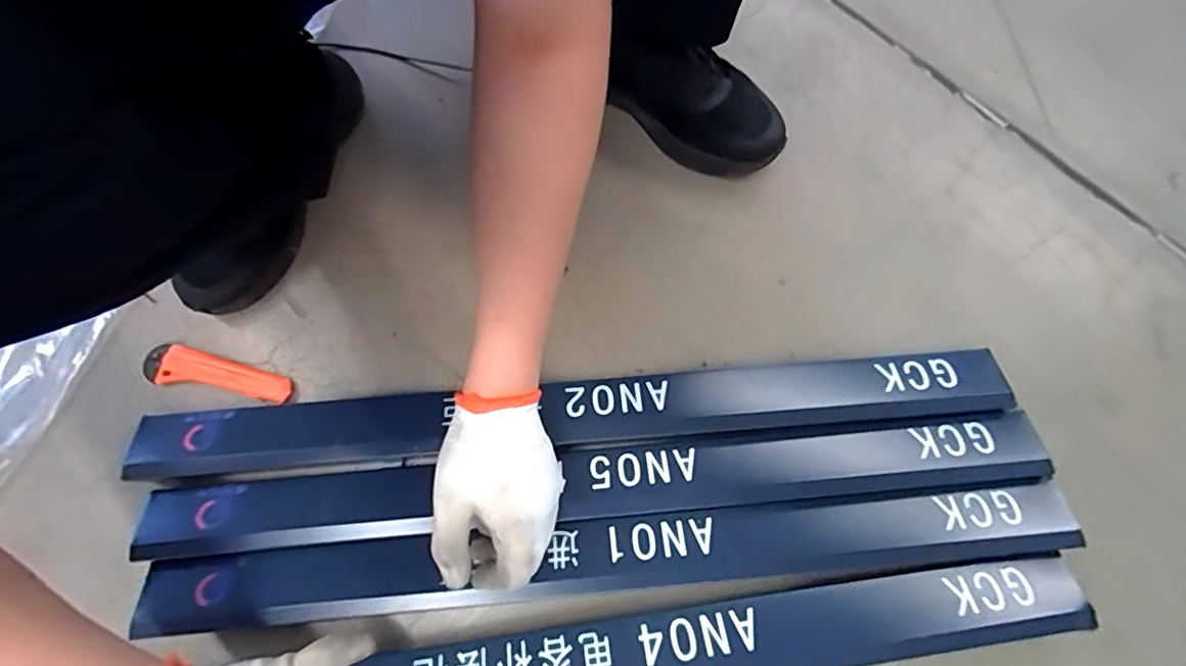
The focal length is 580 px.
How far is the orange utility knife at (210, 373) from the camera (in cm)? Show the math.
Edges: (143, 360), (294, 385)
Actual span parallel to the image plane ≈ 14.7 cm
Apparent span = √((294 - 143)² + (385 - 360)²) = 153 px
Distance = focal length × actual span / apparent span = 580 × 14.7 / 153 = 55.7 cm
